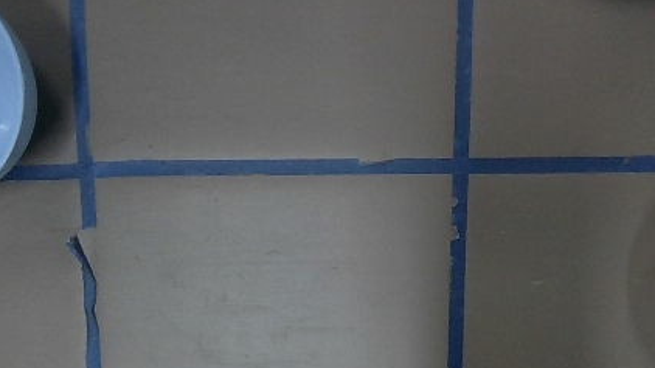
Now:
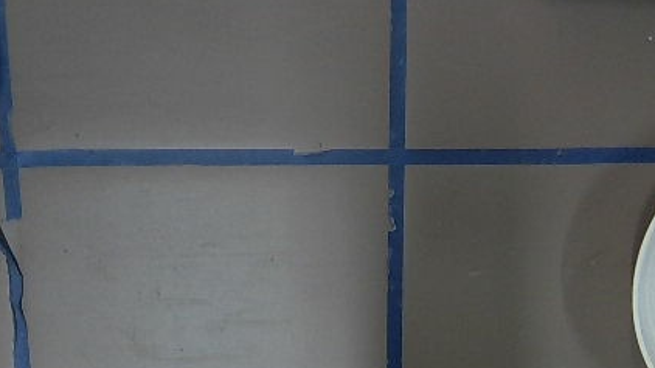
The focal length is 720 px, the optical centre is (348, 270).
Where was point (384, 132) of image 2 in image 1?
[448, 142]
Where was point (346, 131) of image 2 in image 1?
[410, 141]
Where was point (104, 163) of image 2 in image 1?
[175, 173]
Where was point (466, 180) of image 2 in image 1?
[530, 190]
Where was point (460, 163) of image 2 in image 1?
[523, 173]
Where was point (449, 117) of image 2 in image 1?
[513, 126]
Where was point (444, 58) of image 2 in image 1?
[508, 68]
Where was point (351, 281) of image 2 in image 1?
[413, 289]
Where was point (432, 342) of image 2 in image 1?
[494, 351]
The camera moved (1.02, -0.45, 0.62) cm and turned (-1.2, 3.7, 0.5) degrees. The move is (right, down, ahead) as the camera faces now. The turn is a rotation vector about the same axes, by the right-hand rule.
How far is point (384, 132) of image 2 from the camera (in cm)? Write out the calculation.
In image 1: (448, 142)
Lens distortion: small
Corrected for the turn = (448, 142) rotated by (1.2, -3.7, -0.5) degrees = (400, 127)
Disparity in x = 400 − 384 = 16 px
Pixels from centre = 400 − 348 = 52 px
Depth = (focal length × move right − pixels from centre × move ahead) / disparity = (720 × 1.02 − 52 × 0.62) / 16 = (734.4 − 32.24) / 16 = 702.16 / 16 = 43.9 cm
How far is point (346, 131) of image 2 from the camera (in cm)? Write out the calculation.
In image 1: (410, 141)
Lens distortion: small
Corrected for the turn = (410, 141) rotated by (1.2, -3.7, -0.5) degrees = (362, 126)
Disparity in x = 362 − 346 = 16 px
Pixels from centre = 362 − 348 = 14 px
Depth = (focal length × move right − pixels from centre × move ahead) / disparity = (720 × 1.02 − 14 × 0.62) / 16 = (734.4 − 8.68) / 16 = 725.72 / 16 = 45.4 cm
